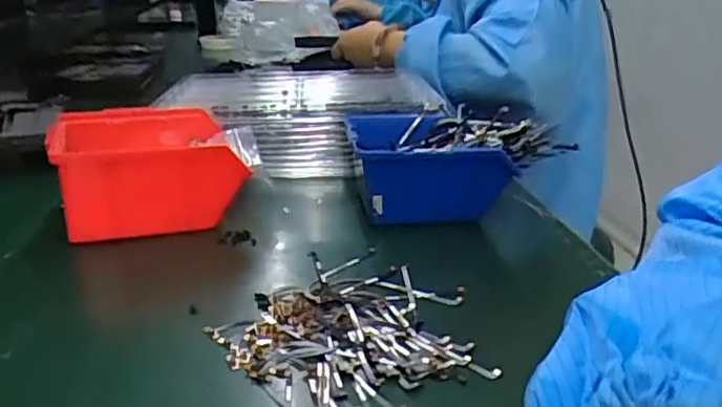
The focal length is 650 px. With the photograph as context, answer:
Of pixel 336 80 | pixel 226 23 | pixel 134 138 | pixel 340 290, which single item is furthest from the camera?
pixel 226 23

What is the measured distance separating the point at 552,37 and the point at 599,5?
334 millimetres

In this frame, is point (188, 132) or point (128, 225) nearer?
point (128, 225)

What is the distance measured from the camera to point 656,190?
1970mm

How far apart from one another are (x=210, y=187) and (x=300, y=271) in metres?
0.097

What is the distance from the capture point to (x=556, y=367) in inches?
9.08

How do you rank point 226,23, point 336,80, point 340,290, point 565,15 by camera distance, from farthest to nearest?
point 226,23
point 565,15
point 336,80
point 340,290

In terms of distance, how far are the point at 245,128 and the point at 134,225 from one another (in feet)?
0.453

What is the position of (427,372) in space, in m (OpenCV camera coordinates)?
(0.032, 0.082, 0.313)

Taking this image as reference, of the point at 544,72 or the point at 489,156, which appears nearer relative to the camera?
the point at 489,156

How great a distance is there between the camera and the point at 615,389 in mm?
194

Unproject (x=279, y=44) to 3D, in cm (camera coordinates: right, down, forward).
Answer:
(-13.9, -27.1, 110.7)

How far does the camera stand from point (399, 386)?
30.3cm

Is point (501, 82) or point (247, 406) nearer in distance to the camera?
point (247, 406)

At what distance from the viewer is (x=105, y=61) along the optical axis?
101.2 centimetres

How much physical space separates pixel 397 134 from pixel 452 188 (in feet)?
0.310

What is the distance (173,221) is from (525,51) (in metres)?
0.453

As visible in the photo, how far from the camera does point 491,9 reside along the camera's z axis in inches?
29.83

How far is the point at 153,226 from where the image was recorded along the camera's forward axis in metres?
0.456

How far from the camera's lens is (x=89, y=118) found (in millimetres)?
513

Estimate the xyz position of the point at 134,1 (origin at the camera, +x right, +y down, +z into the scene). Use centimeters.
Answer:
(-78.2, -69.9, 224.2)

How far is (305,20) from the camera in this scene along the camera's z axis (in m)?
1.075

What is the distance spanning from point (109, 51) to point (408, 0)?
0.614 m
